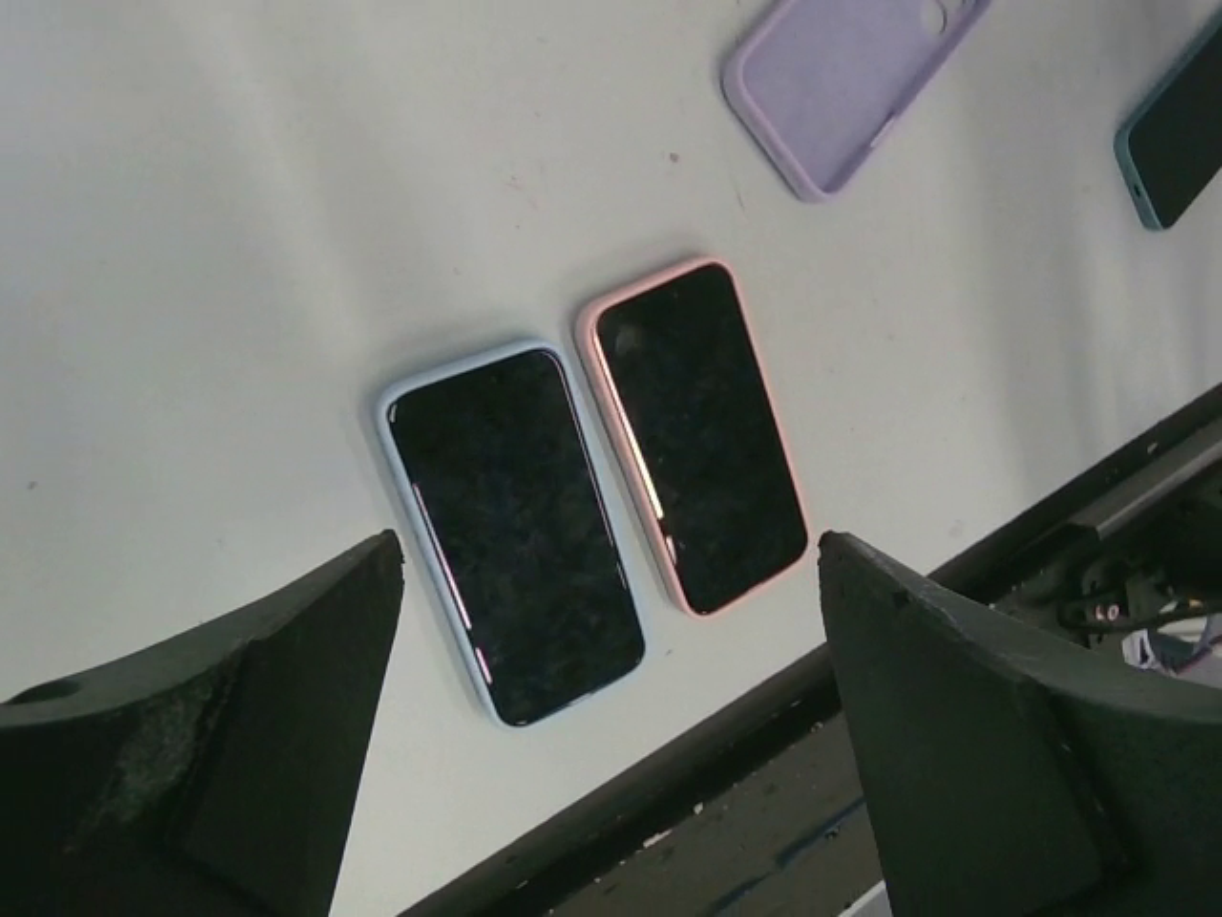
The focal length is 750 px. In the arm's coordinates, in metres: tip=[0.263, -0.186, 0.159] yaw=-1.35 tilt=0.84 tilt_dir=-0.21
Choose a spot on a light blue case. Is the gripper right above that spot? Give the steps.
Light blue case: at (430, 549)
Spot straight below the gripper: (452, 466)
Error right in the image ≈ -0.009 m
Error up in the image ≈ -0.031 m
Image right, in the arm's axes = (cos(yaw), sin(yaw)) = (cos(-1.35), sin(-1.35)) = (0.219, -0.976)
Image up, in the arm's axes = (-sin(yaw), cos(yaw)) = (0.976, 0.219)
Move = error right * image right + error up * image up = -0.009 * (0.219, -0.976) + (-0.031) * (0.976, 0.219) = (-0.032, 0.002) m
New position = tip + move = (0.263, -0.186) + (-0.032, 0.002) = (0.231, -0.184) m
Length of the move = sqrt((-0.032)^2 + 0.002^2) = 0.032 m
Lined up (within 0.02 m)? 0.032 >= 0.02, so no
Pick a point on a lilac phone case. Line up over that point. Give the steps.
Lilac phone case: at (825, 75)
Spot straight below the gripper: (452, 466)
Error right in the image ≈ 0.172 m
Error up in the image ≈ 0.164 m
Image right, in the arm's axes = (cos(yaw), sin(yaw)) = (cos(-1.35), sin(-1.35)) = (0.219, -0.976)
Image up, in the arm's axes = (-sin(yaw), cos(yaw)) = (0.976, 0.219)
Move = error right * image right + error up * image up = 0.172 * (0.219, -0.976) + 0.164 * (0.976, 0.219) = (0.198, -0.132) m
New position = tip + move = (0.263, -0.186) + (0.198, -0.132) = (0.461, -0.318) m
Length of the move = sqrt(0.198^2 + (-0.132)^2) = 0.238 m
Lined up before moving (within 0.02 m)? 0.238 >= 0.02, so no
